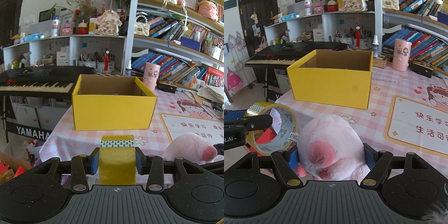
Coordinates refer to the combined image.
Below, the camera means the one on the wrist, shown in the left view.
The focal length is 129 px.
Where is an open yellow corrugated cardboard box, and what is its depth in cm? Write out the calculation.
Pixel: (114, 110)
Opposite edges: (72, 102), (156, 102)
Size in the image = 156 - 72 = 84 px
Physical size ≈ 23.8 cm
Depth = focal length · physical size / size in the image = 129 · 23.8 / 84 = 36.6 cm
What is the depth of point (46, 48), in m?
0.962
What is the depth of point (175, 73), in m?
0.849
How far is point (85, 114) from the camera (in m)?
0.353
